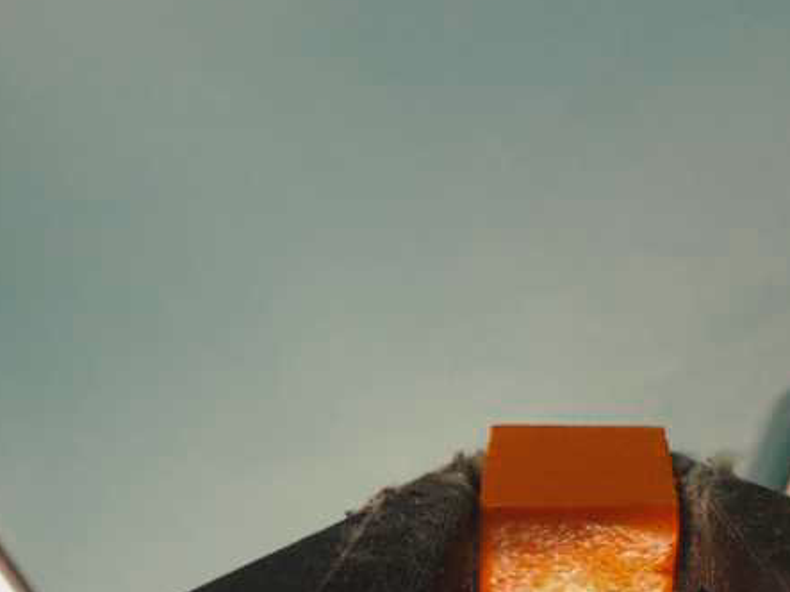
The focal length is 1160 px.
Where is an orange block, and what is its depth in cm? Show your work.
Pixel: (580, 569)
Opposite edges: (482, 545), (676, 548)
Apparent size = √((676 − 482)² + (548 − 545)²) = 194 px
True size ≈ 2.2 cm
Depth = focal length × true size ÷ apparent size = 1160 × 2.2 ÷ 194 = 13.2 cm
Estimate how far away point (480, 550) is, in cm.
13.4
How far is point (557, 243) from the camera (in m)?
0.358
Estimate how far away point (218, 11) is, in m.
0.336
